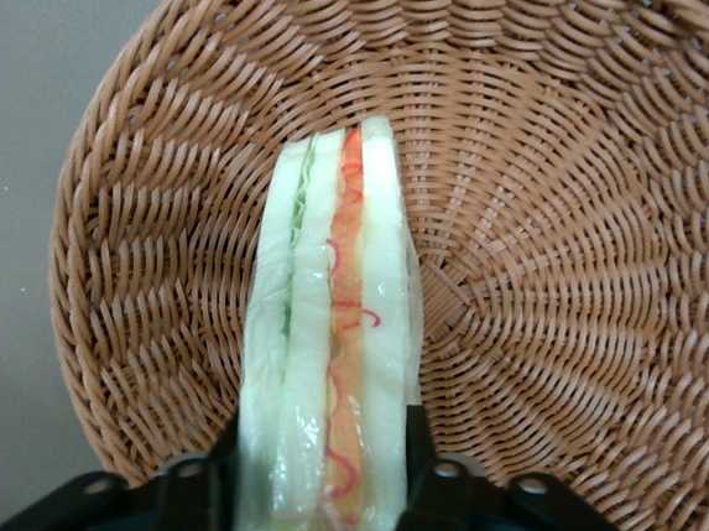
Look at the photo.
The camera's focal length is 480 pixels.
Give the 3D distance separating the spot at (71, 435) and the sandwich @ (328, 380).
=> Approximately 20.2 centimeters.
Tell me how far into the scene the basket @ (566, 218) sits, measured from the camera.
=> The camera is 20.5 centimeters from the basket @ (566, 218).
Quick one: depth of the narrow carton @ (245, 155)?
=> I don't see any narrow carton in this image.
